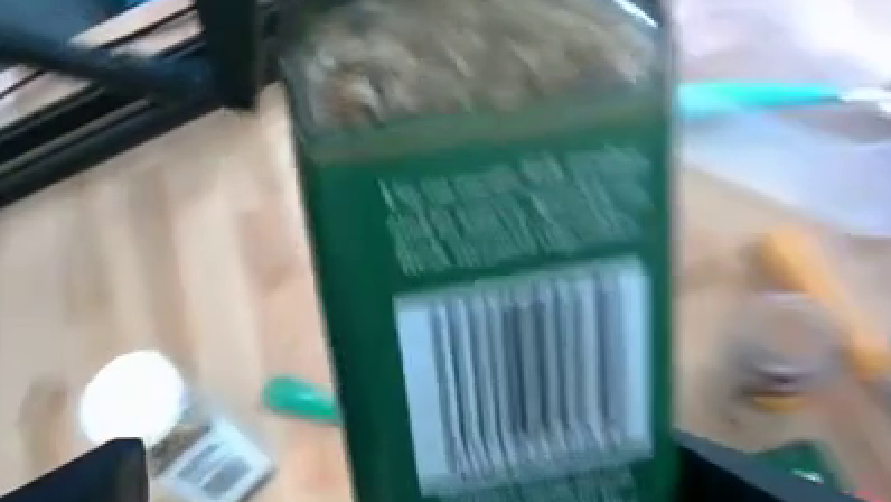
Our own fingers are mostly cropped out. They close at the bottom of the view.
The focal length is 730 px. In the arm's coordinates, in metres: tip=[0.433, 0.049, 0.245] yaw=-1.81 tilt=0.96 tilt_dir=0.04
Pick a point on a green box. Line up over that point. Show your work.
Green box: at (491, 225)
Where the gripper would land: (417, 475)
Offset right in the picture ≈ 0.021 m
Offset up in the picture ≈ 0.012 m
Picture right, in the arm's axes = (cos(yaw), sin(yaw)) = (cos(-1.81), sin(-1.81)) = (-0.237, -0.972)
Picture up, in the arm's axes = (-sin(yaw), cos(yaw)) = (0.972, -0.237)
Move = offset right × picture right + offset up × picture up = 0.021 × (-0.237, -0.972) + 0.012 × (0.972, -0.237) = (0.007, -0.023) m
Goal = tip + move = (0.433, 0.049) + (0.007, -0.023) = (0.440, 0.026) m
Distance to move = √(0.007² + (-0.023)²) = 0.024 m
Lined up to begin with (within 0.02 m)? 0.024 ≥ 0.02, so no
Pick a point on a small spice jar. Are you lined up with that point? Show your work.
Small spice jar: at (207, 460)
Where the gripper would land: (417, 475)
Offset right in the picture ≈ -0.153 m
Offset up in the picture ≈ 0.096 m
Picture right, in the arm's axes = (cos(yaw), sin(yaw)) = (cos(-1.81), sin(-1.81)) = (-0.237, -0.972)
Picture up, in the arm's axes = (-sin(yaw), cos(yaw)) = (0.972, -0.237)
Move = offset right × picture right + offset up × picture up = -0.153 × (-0.237, -0.972) + 0.096 × (0.972, -0.237) = (0.130, 0.126) m
Goal = tip + move = (0.433, 0.049) + (0.130, 0.126) = (0.563, 0.175) m
Distance to move = √(0.130² + 0.126²) = 0.181 m
Lined up (within 0.02 m)? 0.181 ≥ 0.02, so no
